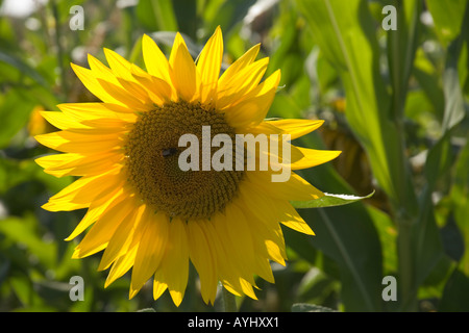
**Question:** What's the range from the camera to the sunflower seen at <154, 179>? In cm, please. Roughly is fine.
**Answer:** ~70 centimetres.

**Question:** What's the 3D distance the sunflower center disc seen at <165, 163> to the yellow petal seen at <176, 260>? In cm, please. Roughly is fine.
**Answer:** ~8 centimetres.

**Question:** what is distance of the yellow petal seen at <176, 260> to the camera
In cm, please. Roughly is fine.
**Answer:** ~70 centimetres.

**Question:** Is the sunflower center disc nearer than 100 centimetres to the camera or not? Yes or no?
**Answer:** Yes.

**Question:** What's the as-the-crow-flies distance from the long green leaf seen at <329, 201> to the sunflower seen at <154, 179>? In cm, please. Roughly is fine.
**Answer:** ~15 centimetres.

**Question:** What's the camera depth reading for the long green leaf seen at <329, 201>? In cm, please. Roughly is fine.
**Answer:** ~66 centimetres.

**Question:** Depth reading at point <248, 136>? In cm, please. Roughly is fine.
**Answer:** ~66 centimetres.

